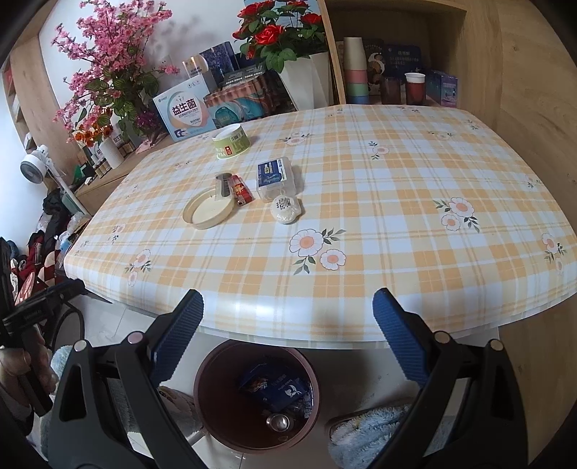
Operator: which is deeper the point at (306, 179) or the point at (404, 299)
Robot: the point at (306, 179)
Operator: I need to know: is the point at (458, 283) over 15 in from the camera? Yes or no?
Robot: no
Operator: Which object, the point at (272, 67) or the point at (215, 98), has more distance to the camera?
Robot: the point at (215, 98)
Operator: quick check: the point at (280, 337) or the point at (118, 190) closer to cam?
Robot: the point at (280, 337)
